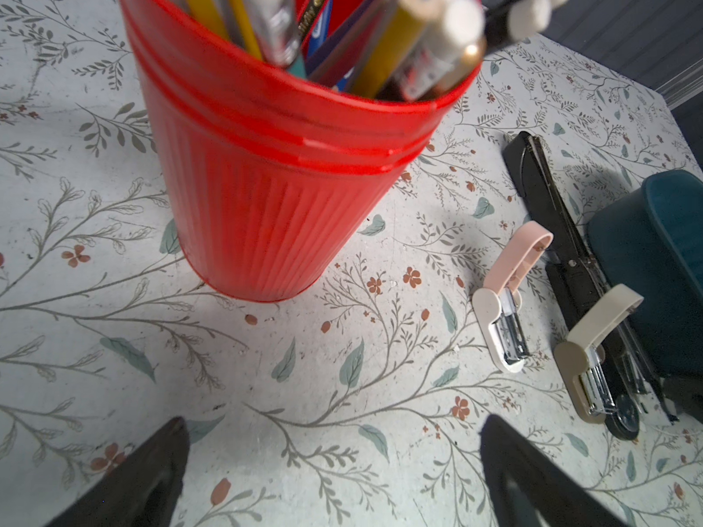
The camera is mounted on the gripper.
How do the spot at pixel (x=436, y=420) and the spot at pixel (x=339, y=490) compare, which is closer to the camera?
the spot at pixel (x=339, y=490)

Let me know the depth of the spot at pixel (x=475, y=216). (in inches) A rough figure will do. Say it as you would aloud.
twelve inches

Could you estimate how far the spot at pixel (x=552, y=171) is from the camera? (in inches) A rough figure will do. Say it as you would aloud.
fifteen inches

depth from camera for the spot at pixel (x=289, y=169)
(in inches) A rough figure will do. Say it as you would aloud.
three inches

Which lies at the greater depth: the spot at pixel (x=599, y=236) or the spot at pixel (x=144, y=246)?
the spot at pixel (x=599, y=236)

